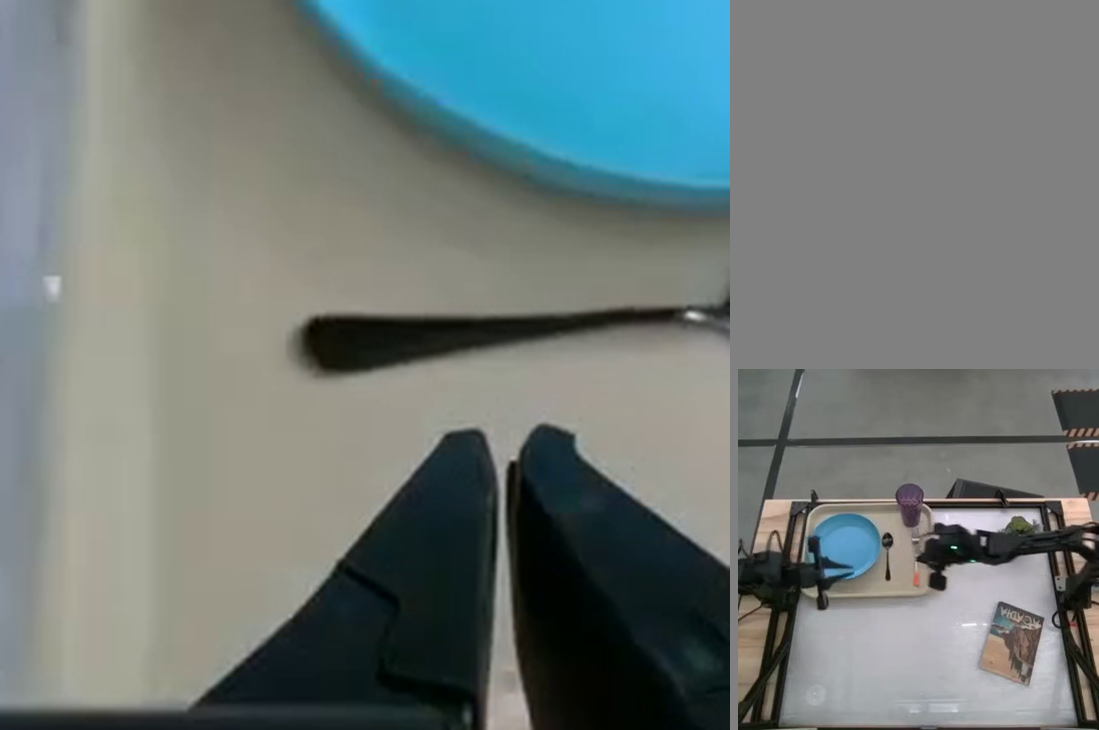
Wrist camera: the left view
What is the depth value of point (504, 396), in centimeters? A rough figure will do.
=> About 28cm
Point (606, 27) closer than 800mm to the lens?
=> Yes
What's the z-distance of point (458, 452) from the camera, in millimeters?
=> About 98mm
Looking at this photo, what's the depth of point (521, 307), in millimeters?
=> About 294mm
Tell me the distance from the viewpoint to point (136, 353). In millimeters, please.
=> About 275mm
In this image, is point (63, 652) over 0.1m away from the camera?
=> Yes
